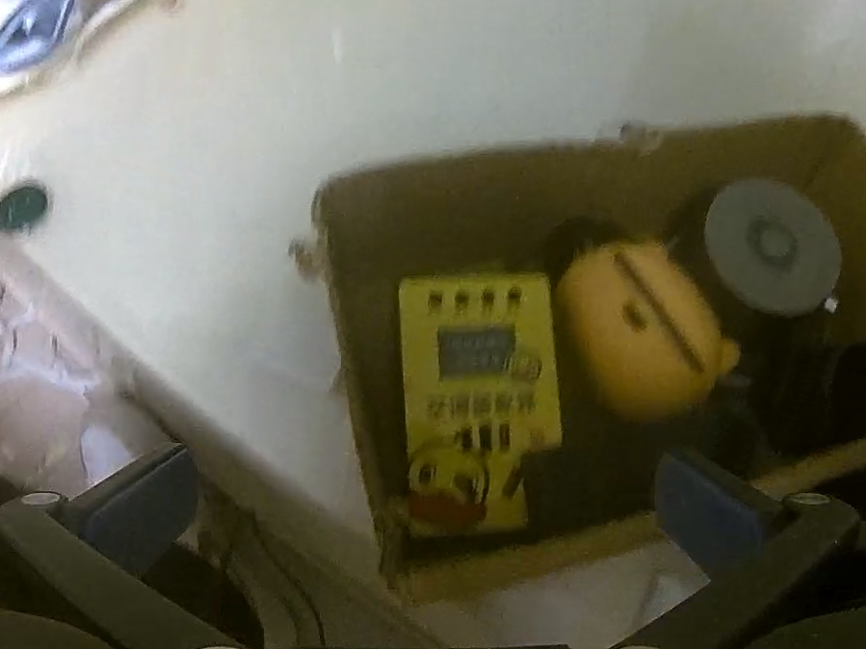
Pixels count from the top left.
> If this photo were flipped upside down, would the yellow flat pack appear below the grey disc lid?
no
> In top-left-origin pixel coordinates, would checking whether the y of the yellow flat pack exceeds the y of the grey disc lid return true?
yes
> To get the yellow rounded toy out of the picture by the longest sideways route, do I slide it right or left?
left
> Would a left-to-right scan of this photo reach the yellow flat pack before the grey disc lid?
yes
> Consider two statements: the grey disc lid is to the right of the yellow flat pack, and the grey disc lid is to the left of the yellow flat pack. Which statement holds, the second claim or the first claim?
the first claim
